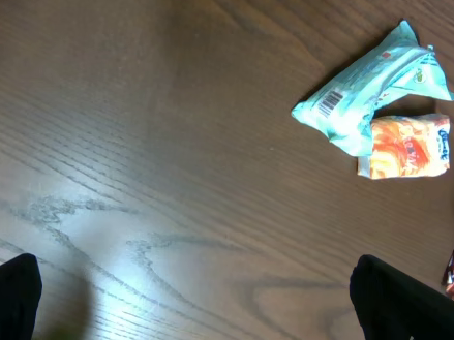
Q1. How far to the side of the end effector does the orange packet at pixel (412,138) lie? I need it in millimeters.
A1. 189 millimeters right.

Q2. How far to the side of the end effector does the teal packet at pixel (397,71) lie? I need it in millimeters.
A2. 159 millimeters right.

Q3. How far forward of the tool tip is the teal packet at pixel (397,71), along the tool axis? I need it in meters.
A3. 0.192 meters forward.

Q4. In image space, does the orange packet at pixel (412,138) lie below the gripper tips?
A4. No.

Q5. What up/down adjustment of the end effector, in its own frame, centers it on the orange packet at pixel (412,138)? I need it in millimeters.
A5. Move 43 millimeters down.

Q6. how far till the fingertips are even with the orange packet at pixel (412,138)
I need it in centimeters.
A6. 19.6 centimeters along the approach axis.

